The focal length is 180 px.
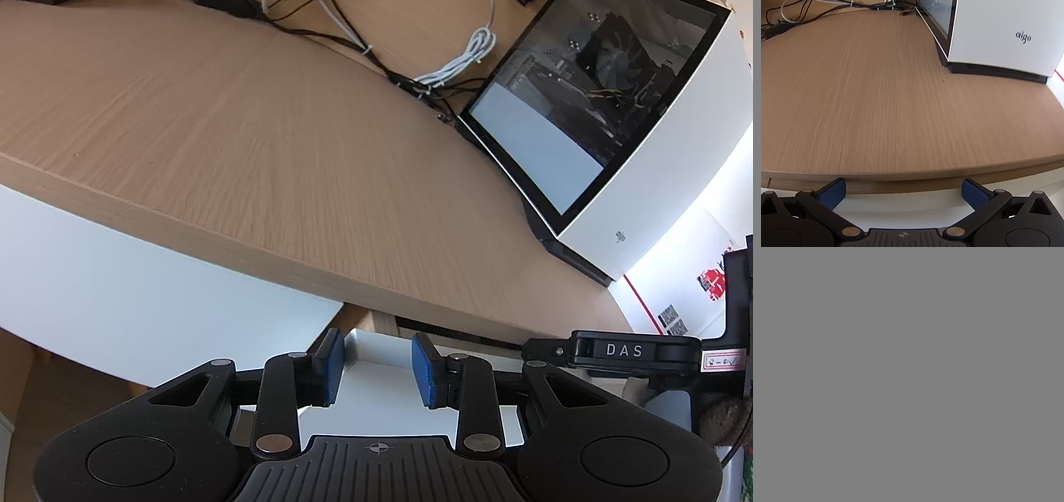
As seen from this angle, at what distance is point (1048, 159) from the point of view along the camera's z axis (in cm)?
15.1

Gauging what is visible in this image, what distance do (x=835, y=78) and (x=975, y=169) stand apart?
8.07 inches

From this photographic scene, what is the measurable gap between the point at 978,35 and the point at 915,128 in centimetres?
14.4

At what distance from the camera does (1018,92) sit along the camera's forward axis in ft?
0.704

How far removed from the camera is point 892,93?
0.648 ft

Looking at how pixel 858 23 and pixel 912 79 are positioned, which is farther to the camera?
pixel 858 23

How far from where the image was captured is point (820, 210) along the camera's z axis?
2.43 inches

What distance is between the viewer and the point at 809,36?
1.159ft

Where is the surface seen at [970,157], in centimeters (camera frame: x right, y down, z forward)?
(5.1, 2.9, 14.3)

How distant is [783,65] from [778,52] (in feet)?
0.392

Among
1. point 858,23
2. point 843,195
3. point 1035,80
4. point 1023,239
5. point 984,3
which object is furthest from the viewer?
point 858,23

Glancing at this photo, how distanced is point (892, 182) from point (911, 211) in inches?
1.34

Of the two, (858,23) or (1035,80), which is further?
(858,23)

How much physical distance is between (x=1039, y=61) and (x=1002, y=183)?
212 millimetres

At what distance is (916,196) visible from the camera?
0.128 metres

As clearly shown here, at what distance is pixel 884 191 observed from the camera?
135mm

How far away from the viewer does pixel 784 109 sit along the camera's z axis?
17.8cm

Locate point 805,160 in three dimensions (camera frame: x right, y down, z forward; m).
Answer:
(-0.096, 0.032, 0.134)

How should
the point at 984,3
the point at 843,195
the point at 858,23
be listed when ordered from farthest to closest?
the point at 858,23, the point at 984,3, the point at 843,195

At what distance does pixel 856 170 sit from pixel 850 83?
0.402ft

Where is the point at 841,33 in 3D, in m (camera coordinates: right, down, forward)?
(-0.162, -0.215, 0.348)

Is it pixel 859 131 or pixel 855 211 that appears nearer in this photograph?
pixel 855 211

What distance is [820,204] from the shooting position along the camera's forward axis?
6.7 cm
